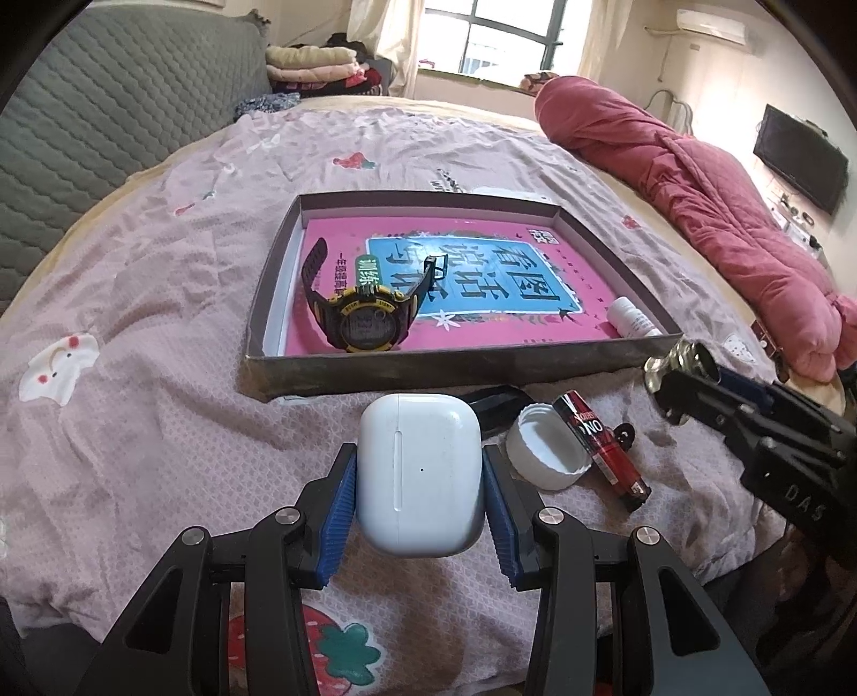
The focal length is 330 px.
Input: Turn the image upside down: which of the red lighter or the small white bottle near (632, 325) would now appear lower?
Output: The small white bottle.
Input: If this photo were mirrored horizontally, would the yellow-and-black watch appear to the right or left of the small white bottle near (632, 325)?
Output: Right.
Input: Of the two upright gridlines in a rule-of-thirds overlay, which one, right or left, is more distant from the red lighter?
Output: Left.
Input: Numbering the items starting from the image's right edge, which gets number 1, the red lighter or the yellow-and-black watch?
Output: The red lighter.
